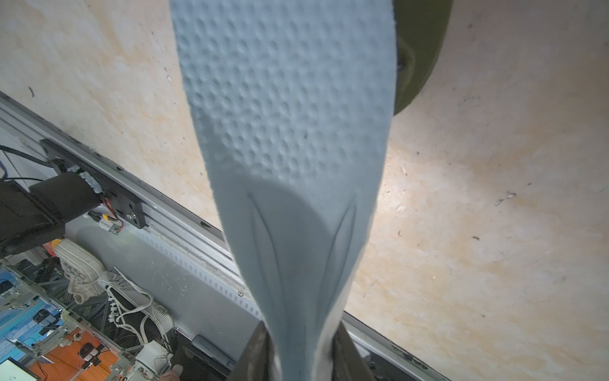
[INFO] lens-to-point [194, 360] distance: 605 millimeters.
[INFO] point [112, 13] depth estimate: 187 millimeters.
[INFO] camera-to-point [148, 49] distance: 192 millimeters.
[INFO] point [432, 139] depth: 139 millimeters.
